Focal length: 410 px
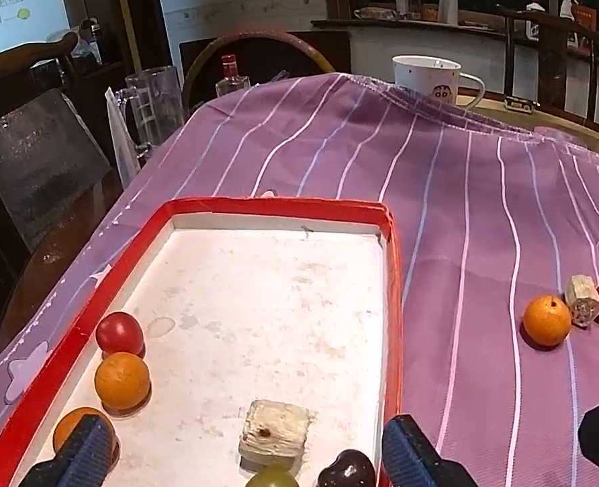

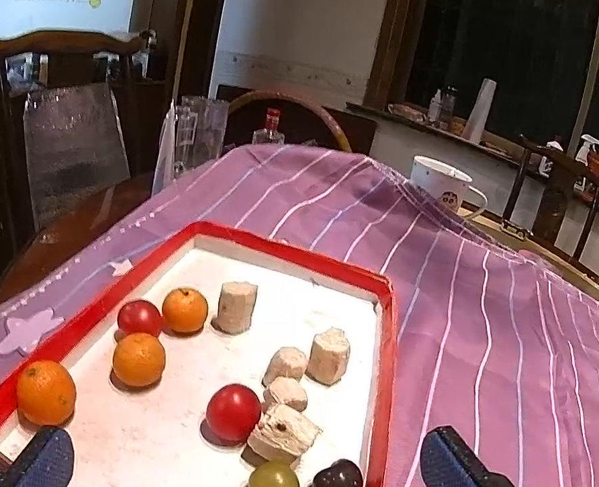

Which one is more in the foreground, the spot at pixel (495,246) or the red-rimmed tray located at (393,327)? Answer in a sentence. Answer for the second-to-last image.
Comparing the spot at pixel (495,246) and the red-rimmed tray located at (393,327), the smaller distance from the camera belongs to the red-rimmed tray located at (393,327).
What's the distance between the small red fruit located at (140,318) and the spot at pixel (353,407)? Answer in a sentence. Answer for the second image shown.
The distance from the small red fruit located at (140,318) to the spot at pixel (353,407) is 15.9 centimeters.
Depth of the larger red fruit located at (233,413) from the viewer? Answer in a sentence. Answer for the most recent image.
The larger red fruit located at (233,413) lies at roughly 20.5 centimeters from the camera.
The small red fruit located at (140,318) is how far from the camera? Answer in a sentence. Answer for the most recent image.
Measured from the camera, the small red fruit located at (140,318) is 26.1 centimeters away.
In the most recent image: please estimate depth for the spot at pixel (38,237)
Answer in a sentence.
The depth of the spot at pixel (38,237) is 43.0 centimeters.
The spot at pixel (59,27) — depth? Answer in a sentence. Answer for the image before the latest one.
By my estimate, the spot at pixel (59,27) is 126.8 centimeters from the camera.
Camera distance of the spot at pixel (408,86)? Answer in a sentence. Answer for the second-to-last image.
The camera is separated from the spot at pixel (408,86) by 54.7 centimeters.
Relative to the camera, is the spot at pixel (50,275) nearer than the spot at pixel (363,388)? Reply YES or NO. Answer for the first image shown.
NO
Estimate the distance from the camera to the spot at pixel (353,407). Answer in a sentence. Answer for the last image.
The spot at pixel (353,407) appears at a camera distance of 26.5 centimeters.
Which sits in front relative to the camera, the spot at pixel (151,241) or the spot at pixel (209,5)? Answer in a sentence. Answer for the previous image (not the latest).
Measured from the camera, the closer of the spot at pixel (151,241) and the spot at pixel (209,5) is the spot at pixel (151,241).
